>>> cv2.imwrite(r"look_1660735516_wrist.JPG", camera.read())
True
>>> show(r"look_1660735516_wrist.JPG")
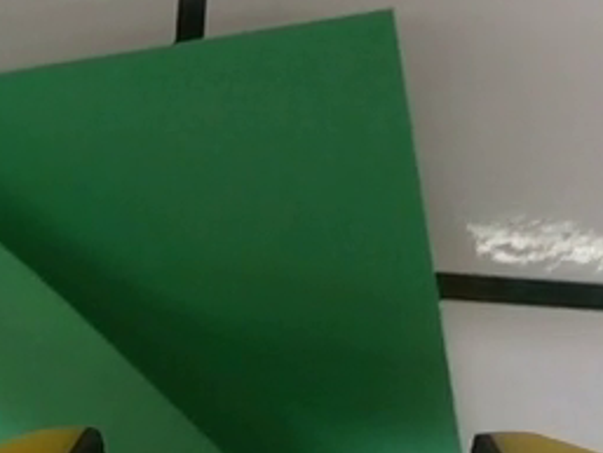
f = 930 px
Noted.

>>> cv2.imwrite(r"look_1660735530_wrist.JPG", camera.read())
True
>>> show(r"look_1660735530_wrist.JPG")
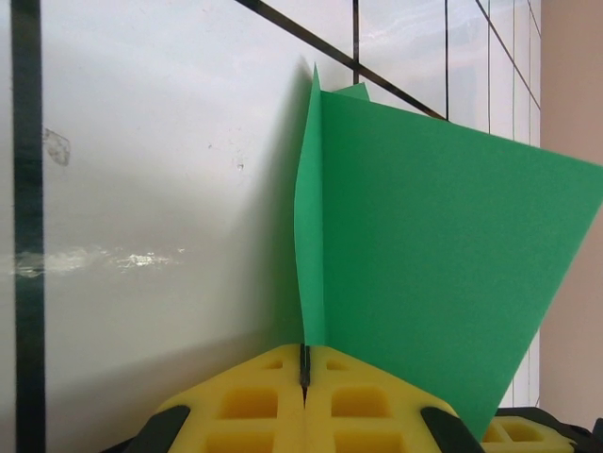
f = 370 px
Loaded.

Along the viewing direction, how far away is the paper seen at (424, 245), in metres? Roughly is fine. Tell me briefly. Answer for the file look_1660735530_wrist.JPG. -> The depth of the paper seen at (424, 245) is 0.10 m.
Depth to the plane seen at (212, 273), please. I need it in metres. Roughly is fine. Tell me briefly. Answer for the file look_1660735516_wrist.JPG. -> The plane seen at (212, 273) is at a depth of 0.12 m.
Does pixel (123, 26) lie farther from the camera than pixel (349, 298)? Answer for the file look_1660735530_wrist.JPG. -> No.
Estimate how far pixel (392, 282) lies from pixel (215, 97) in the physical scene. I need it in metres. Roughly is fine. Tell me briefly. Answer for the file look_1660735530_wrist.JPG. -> The distance of pixel (215, 97) from pixel (392, 282) is about 0.06 m.
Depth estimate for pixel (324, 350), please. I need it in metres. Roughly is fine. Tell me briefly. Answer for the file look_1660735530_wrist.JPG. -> Pixel (324, 350) sits 0.09 m from the camera.
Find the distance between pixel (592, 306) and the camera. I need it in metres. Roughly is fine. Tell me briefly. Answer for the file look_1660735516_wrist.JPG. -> Pixel (592, 306) lies at roughly 0.13 m from the camera.
